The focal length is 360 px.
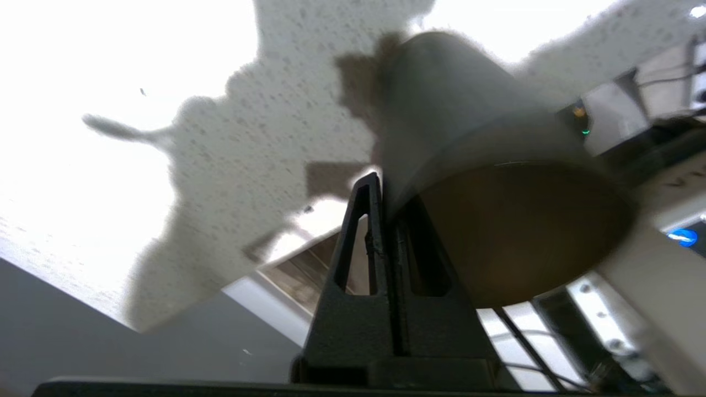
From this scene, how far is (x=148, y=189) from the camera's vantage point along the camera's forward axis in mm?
233

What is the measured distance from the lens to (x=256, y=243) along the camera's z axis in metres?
0.264

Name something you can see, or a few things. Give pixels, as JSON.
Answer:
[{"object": "black cup", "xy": [469, 122]}]

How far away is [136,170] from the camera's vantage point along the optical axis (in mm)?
224

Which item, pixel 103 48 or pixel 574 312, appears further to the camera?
pixel 574 312

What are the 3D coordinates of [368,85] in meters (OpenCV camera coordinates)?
(0.009, -0.066, 0.198)

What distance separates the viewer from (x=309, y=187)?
237 millimetres

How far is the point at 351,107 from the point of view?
8.09 inches

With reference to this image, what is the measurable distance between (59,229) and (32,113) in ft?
0.296

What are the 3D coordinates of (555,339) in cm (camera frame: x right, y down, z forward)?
(18.7, 12.5, 32.5)

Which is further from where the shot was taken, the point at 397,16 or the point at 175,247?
the point at 175,247

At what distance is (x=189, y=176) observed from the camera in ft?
0.748

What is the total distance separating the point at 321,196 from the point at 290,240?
1.79 inches

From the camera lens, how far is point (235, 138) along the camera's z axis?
0.214 meters

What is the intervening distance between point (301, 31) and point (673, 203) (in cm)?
27.9

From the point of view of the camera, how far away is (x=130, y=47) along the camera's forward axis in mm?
181

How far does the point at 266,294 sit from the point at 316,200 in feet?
1.723

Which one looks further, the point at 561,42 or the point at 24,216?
the point at 24,216
